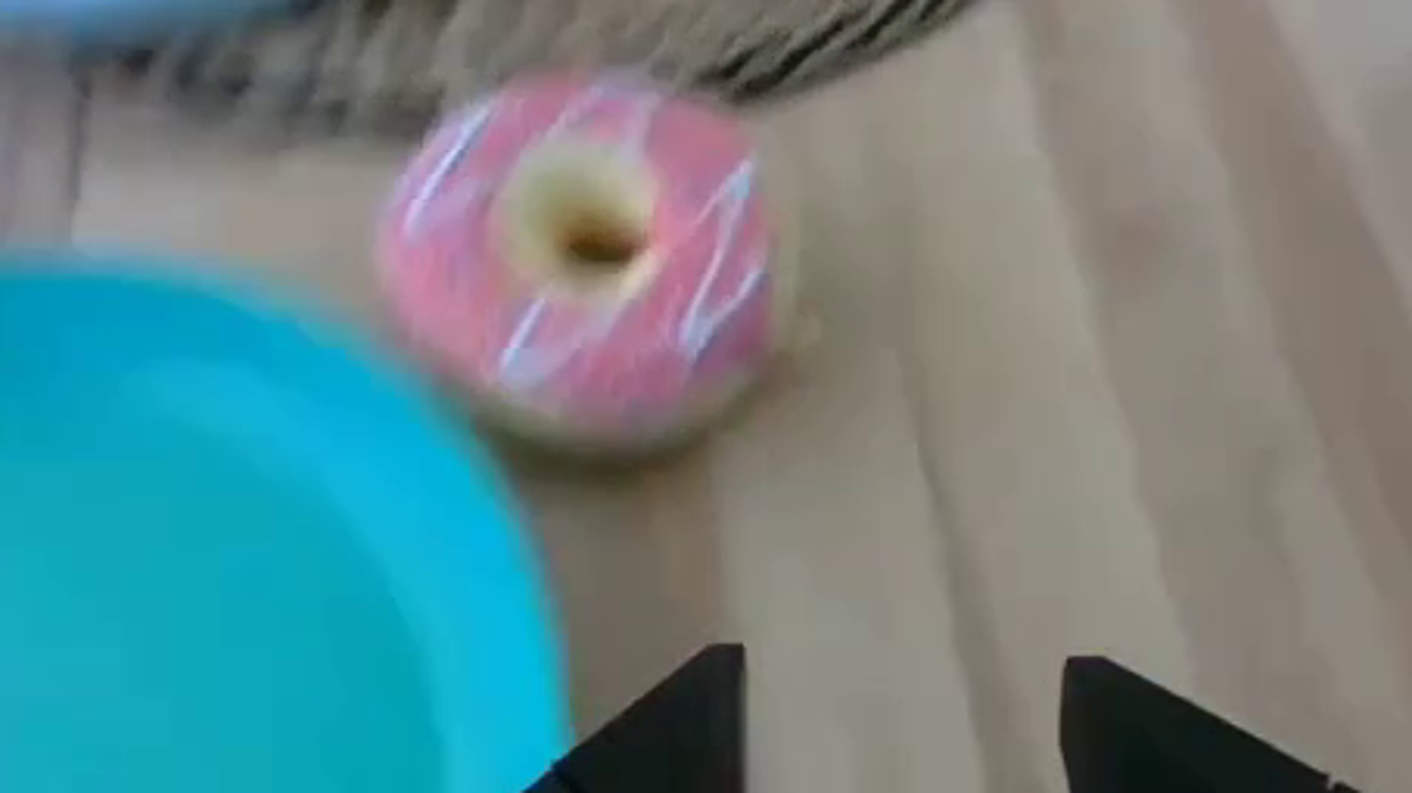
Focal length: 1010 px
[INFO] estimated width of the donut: 3.1 inches
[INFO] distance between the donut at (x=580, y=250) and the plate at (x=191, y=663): 4.4 inches
